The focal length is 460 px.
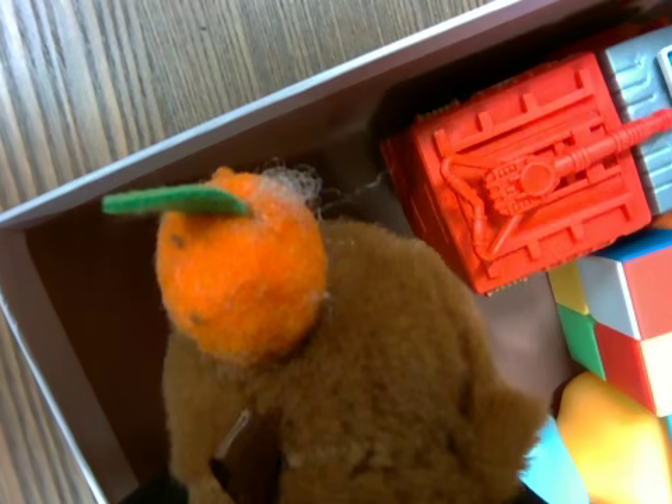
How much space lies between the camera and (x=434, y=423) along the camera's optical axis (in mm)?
71

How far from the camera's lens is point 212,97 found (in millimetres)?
171

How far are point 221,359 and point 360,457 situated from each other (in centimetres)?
2.7

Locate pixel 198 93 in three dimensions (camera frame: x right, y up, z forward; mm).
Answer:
(-52, 60, 171)

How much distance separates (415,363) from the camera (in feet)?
0.241

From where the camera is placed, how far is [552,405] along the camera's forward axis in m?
0.182

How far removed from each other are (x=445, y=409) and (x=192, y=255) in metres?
0.046

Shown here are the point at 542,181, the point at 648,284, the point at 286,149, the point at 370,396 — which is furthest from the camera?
the point at 286,149

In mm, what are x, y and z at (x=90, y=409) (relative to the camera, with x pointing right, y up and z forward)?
(-53, -34, 99)

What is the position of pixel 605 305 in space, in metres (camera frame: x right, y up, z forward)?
(0.084, -0.017, 0.140)

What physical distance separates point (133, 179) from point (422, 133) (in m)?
0.065

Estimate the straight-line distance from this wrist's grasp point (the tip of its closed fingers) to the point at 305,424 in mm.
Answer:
25

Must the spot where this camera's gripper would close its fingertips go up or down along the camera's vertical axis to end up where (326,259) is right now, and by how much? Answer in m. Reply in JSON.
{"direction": "up", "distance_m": 0.033}

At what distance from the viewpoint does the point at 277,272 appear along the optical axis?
0.226 ft

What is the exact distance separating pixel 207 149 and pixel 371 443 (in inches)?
2.62

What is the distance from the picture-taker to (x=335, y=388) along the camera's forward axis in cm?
7.3

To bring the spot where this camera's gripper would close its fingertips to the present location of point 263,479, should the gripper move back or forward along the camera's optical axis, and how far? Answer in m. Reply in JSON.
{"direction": "back", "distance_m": 0.024}

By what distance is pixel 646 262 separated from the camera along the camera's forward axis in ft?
0.413

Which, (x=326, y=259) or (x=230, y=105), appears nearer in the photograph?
(x=326, y=259)

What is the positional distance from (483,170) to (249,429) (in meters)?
0.074

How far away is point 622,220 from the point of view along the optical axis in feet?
0.355

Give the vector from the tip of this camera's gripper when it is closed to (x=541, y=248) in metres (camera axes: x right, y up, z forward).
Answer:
(0.049, 0.035, 0.014)

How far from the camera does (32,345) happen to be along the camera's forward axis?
0.091 meters

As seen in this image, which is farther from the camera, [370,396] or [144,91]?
[144,91]

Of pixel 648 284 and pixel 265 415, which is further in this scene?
pixel 648 284

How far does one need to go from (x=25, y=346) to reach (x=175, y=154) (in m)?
0.048

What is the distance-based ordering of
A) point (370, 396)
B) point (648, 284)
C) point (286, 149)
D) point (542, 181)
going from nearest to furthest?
point (370, 396)
point (542, 181)
point (648, 284)
point (286, 149)
